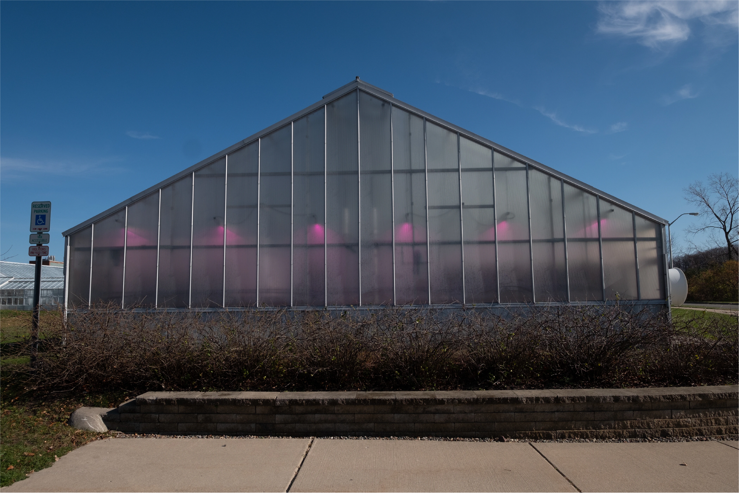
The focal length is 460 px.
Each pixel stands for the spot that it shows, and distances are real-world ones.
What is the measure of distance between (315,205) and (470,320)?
5765mm

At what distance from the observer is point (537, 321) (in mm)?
6828

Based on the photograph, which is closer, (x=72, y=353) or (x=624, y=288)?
(x=72, y=353)

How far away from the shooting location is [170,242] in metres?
11.4

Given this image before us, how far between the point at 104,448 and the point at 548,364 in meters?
5.43

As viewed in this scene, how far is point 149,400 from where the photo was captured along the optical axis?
539 centimetres

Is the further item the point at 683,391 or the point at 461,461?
the point at 683,391

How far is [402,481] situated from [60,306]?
7.04 m

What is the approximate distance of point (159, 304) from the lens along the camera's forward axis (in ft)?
36.8

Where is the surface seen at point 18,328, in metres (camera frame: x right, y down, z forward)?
(-6.96, 1.63, 9.09)

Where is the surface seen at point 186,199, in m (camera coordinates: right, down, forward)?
(-4.64, -1.20, 11.61)

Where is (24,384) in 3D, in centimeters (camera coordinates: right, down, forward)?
(-513, 205, 681)

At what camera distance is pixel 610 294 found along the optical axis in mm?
11109

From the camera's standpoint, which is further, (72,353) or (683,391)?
(72,353)

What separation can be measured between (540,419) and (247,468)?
10.5ft

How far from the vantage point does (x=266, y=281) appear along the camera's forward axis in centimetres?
1129

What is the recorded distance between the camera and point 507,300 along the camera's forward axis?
1109 cm

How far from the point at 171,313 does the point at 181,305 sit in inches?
20.3

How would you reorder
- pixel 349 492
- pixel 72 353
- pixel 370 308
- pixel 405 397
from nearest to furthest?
1. pixel 349 492
2. pixel 405 397
3. pixel 72 353
4. pixel 370 308

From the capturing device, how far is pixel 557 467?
4352mm

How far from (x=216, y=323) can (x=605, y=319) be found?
605 cm

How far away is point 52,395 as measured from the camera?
6406mm

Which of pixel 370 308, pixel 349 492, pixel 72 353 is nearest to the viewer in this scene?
pixel 349 492
